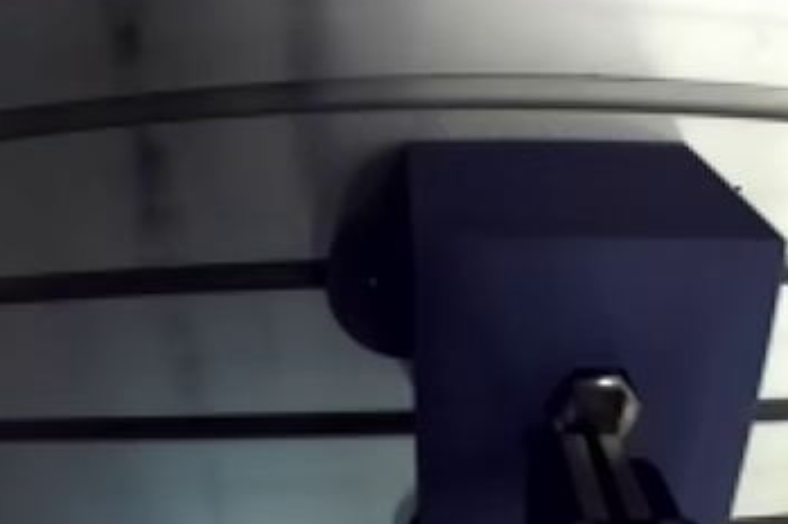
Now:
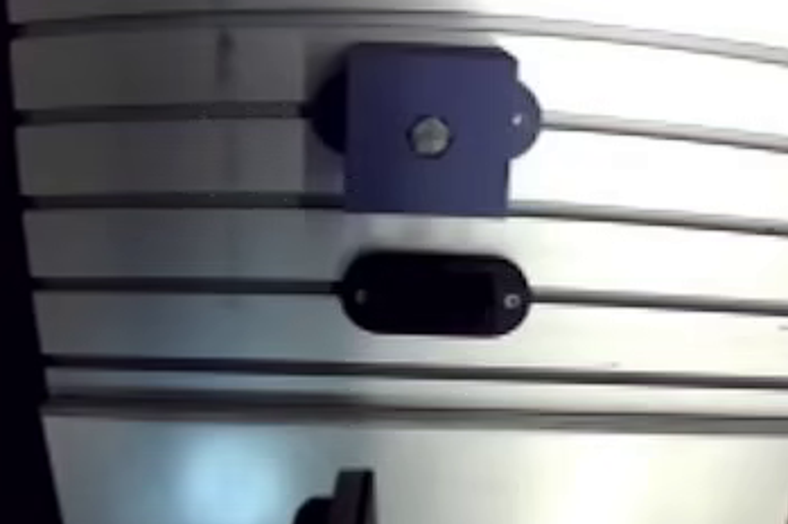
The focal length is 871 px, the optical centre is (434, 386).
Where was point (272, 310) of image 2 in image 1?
out of view
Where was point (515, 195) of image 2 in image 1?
hidden
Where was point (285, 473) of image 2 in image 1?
out of view
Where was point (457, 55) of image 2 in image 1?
[648, 221]
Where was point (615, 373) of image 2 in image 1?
out of view
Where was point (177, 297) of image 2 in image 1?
out of view
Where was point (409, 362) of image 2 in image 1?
out of view
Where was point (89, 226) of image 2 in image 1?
out of view
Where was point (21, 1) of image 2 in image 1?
out of view
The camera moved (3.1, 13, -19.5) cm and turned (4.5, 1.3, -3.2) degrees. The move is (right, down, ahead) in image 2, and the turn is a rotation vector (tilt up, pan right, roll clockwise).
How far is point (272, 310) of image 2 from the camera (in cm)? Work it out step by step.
Same point in image 1: out of view, so can't triangulate
Depth by eye ≈ 48.6 cm
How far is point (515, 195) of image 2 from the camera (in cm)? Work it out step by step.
Same point in image 1: hidden, so can't triangulate
Depth by eye ≈ 45.9 cm
